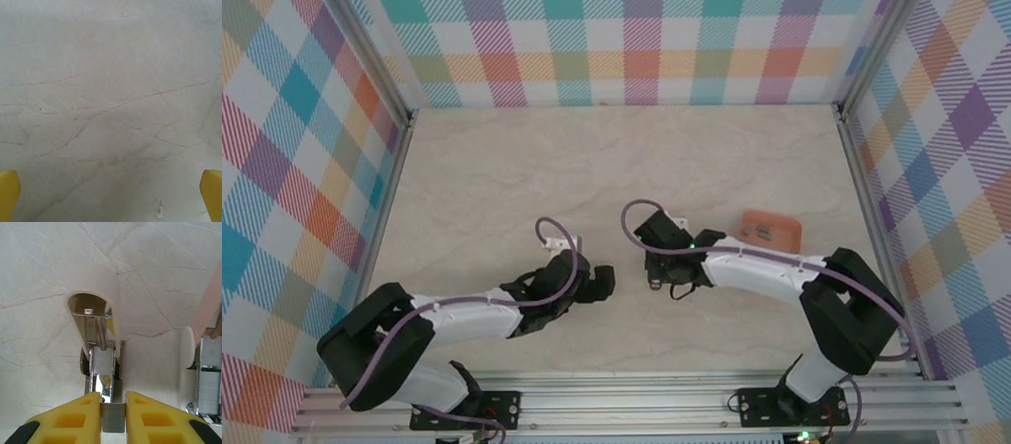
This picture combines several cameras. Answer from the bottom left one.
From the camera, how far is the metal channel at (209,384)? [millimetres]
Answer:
~108 millimetres
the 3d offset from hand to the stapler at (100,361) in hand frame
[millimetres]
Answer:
Left: 7 millimetres, up: 6 millimetres and forward: 28 millimetres
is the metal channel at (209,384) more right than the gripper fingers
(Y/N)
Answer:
Y
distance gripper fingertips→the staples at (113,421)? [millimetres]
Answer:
~10 millimetres
